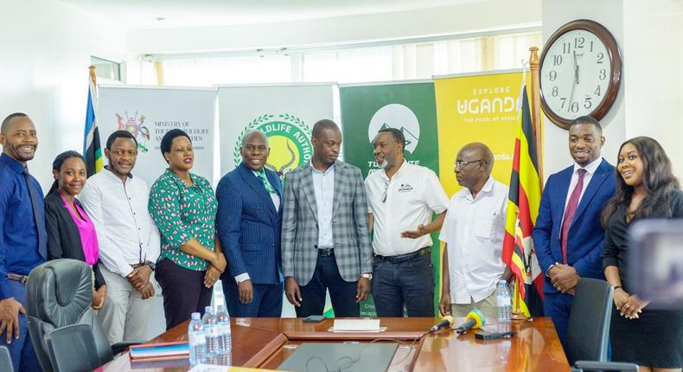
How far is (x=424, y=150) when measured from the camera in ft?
18.6

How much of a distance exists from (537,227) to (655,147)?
31.4 inches

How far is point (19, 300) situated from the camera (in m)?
3.65

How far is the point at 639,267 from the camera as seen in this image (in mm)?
3336

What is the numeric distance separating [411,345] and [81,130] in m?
4.63

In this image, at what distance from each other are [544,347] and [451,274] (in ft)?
4.48

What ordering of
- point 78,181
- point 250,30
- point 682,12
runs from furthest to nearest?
point 250,30 > point 682,12 > point 78,181

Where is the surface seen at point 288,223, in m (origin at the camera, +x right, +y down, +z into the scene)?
(-0.33, 0.24, 4.36)

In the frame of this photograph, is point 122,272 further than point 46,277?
Yes

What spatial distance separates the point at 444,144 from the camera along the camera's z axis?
5641mm

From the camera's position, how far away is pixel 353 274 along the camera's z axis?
4.33m

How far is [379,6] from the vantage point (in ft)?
22.1

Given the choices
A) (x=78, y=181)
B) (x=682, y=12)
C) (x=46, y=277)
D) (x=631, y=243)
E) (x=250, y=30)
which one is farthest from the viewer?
(x=250, y=30)

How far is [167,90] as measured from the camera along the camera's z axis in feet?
19.1

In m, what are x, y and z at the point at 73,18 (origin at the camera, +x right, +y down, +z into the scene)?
(-2.44, -1.53, 6.37)

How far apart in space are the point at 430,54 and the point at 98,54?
3303mm

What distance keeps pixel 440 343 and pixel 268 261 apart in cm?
175

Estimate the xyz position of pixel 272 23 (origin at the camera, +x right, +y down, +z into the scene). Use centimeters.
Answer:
(-73, -171, 737)

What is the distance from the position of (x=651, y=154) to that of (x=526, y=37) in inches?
140

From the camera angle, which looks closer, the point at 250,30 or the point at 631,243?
the point at 631,243

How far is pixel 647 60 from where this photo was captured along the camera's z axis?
181 inches

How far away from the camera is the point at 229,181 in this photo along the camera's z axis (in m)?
4.41
